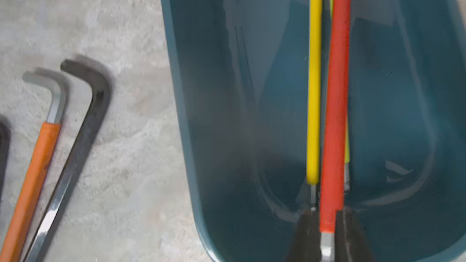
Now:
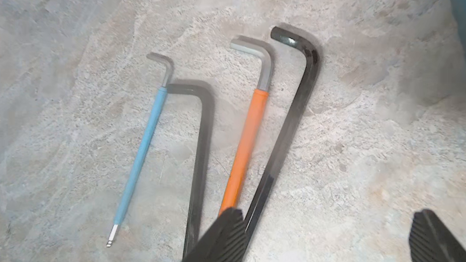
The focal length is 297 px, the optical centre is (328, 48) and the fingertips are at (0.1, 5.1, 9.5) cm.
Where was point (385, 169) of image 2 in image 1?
[164, 192]
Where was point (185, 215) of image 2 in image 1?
out of view
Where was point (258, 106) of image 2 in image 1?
[45, 138]
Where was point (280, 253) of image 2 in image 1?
out of view
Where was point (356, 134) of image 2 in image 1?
[140, 160]
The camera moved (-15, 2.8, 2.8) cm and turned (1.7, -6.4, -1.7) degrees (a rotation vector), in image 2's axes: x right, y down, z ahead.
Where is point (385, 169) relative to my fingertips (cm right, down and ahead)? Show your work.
Match in image 1: (164, 192)
Lens distortion: small
With the camera's turn undone = (164, 192) rotated by (-1.7, 6.4, 1.7) degrees = (199, 191)
Parallax in x = 199 − 385 = -186 px
Pixels from centre = 199 − 328 = -129 px
Depth = (focal length × move right − pixels from centre × move ahead) ÷ parallax = (297 × (-15) − (-129) × 2.8) ÷ (-186) = (-4455 − (-361.2)) ÷ (-186) = -4093.8 ÷ (-186) = 22.0 cm
Right of the camera ≈ 4.3 cm
Down from the camera ≈ 8.4 cm
From the fingertips = (right, down, depth) − fingertips = (4.3, 8.4, 22.0) − (0.1, 5.1, 9.5) = (4.2, 3.3, 12.5) cm
Would the fingertips close on that exact spot? no
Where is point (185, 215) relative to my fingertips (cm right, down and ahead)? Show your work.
Match in image 1: out of view, so can't triangulate
Estimated depth ≈ 24.3 cm
Right of the camera ≈ -11.7 cm
Down from the camera ≈ 12.8 cm
From the fingertips = (right, down, depth) − fingertips = (-11.7, 12.8, 24.3) − (0.1, 5.1, 9.5) = (-11.8, 7.7, 14.8) cm
Would the fingertips close on that exact spot? no
